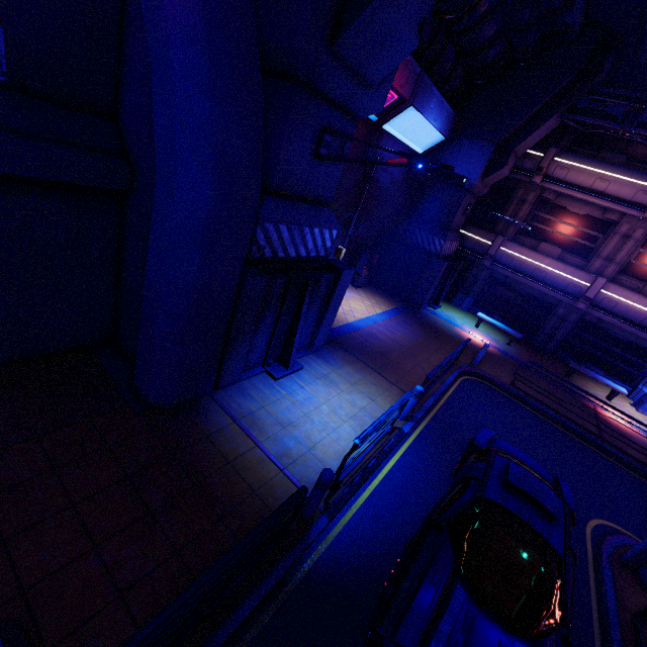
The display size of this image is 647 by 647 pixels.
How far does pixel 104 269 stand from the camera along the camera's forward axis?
640 centimetres

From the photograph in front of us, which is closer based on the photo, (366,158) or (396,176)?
(366,158)

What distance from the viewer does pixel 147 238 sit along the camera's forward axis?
227 inches

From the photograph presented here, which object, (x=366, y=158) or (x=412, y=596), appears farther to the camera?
(x=366, y=158)

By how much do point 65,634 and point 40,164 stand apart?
5894 mm

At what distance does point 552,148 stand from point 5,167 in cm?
2044

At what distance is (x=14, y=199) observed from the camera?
192 inches

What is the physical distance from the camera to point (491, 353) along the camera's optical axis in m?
15.4

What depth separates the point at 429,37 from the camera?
10.8 m

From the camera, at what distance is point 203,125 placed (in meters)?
4.29

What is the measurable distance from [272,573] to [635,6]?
1867 cm

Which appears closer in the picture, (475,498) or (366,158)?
(475,498)

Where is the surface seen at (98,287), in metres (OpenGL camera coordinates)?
(-4.51, 0.72, -6.49)

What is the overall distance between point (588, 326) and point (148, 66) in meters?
21.4

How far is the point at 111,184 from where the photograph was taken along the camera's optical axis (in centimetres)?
548

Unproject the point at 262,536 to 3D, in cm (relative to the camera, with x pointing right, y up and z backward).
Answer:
(-71, -247, -375)

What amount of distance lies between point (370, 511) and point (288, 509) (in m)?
2.71

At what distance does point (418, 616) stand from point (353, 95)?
28.2 ft

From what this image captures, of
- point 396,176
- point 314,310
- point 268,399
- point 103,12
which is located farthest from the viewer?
point 396,176

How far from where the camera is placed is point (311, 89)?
603cm

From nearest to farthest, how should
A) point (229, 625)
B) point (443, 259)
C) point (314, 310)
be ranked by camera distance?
point (229, 625) < point (314, 310) < point (443, 259)

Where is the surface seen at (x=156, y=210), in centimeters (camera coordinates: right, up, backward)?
(-250, 169, -484)

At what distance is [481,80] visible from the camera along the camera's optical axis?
14.3 meters
